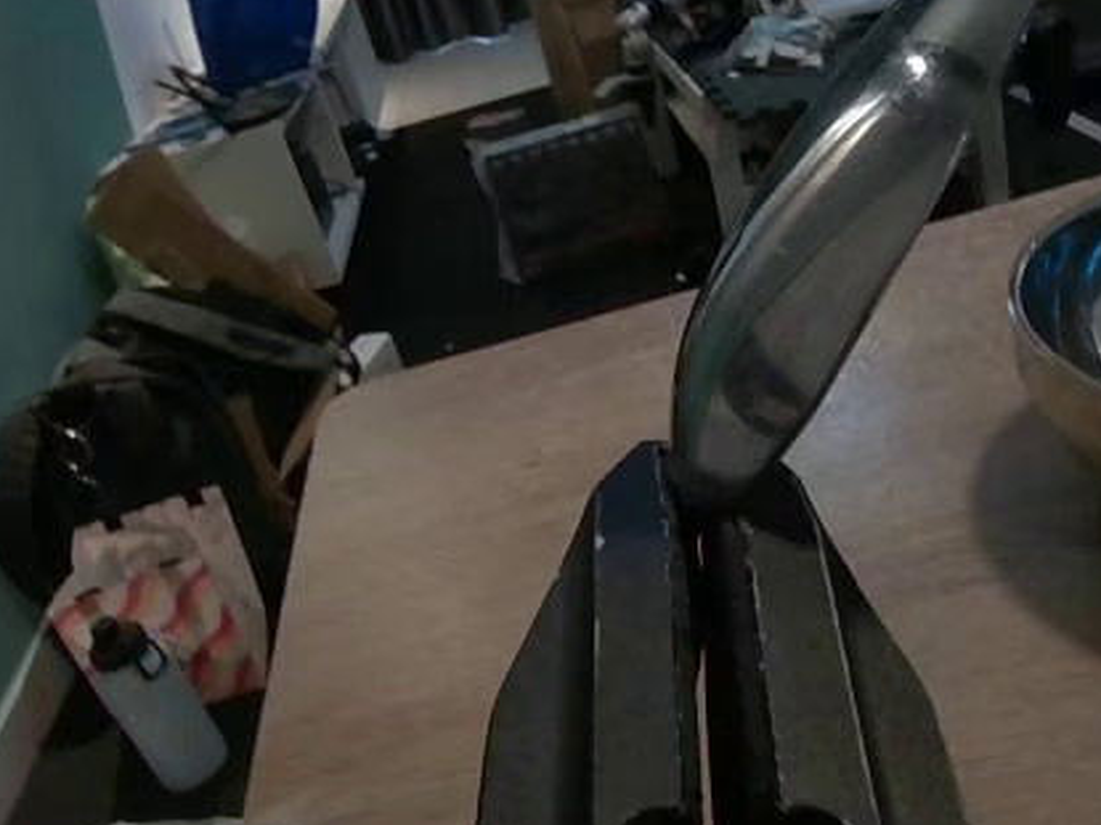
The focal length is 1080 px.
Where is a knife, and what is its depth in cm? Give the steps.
Pixel: (863, 176)
Edges: (799, 120), (936, 200)
Size in pixels = sqrt((936 - 799)**2 + (200 - 120)**2) = 159 px
Real size ~ 1.2 cm
Depth = focal length * real size / size in pixels = 1080 * 1.2 / 159 = 8.2 cm
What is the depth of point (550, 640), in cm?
7.8
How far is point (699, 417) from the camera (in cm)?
8.4
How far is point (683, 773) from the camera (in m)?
0.068
